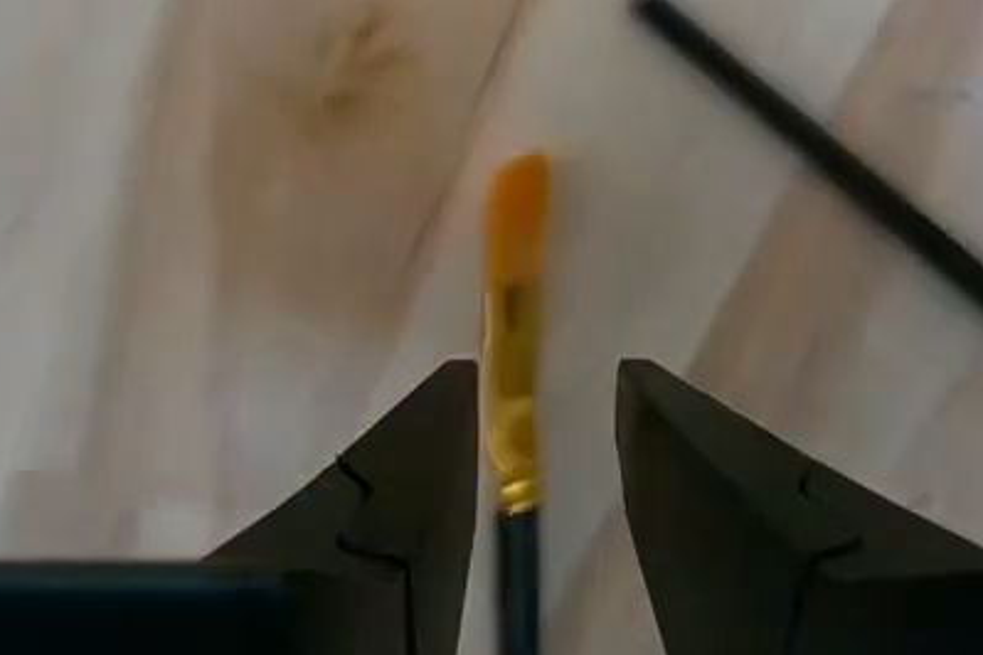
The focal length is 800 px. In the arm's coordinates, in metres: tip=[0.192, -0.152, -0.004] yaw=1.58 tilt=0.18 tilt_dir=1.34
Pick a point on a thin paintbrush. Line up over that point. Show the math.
Thin paintbrush: pixel (518, 193)
Going straight down, the gripper lands at: (537, 357)
Gap right in the image: about -0.003 m
Gap up in the image: about 0.026 m
Image right, in the arm's axes = (cos(yaw), sin(yaw)) = (cos(1.58), sin(1.58)) = (-0.009, 1.000)
Image up, in the arm's axes = (-sin(yaw), cos(yaw)) = (-1.000, -0.009)
Move = gap right * image right + gap up * image up = -0.003 * (-0.009, 1.000) + 0.026 * (-1.000, -0.009) = (-0.026, -0.003) m
Target = tip + move = (0.192, -0.152) + (-0.026, -0.003) = (0.166, -0.155) m
Length of the move = sqrt((-0.026)^2 + (-0.003)^2) = 0.026 m
Lined up already (within 0.02 m)? 0.026 >= 0.02, so no
